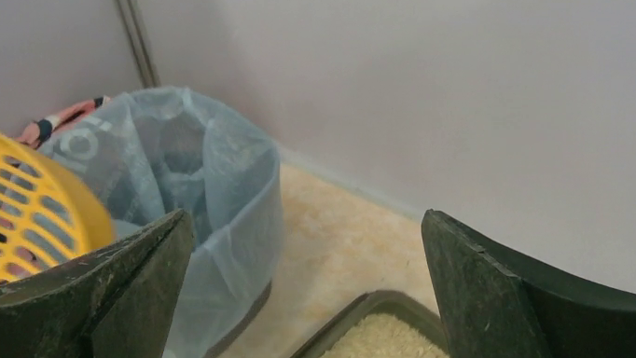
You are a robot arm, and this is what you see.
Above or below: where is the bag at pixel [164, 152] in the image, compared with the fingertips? above
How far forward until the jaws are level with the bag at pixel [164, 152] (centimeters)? 26.8cm
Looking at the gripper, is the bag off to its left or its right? left
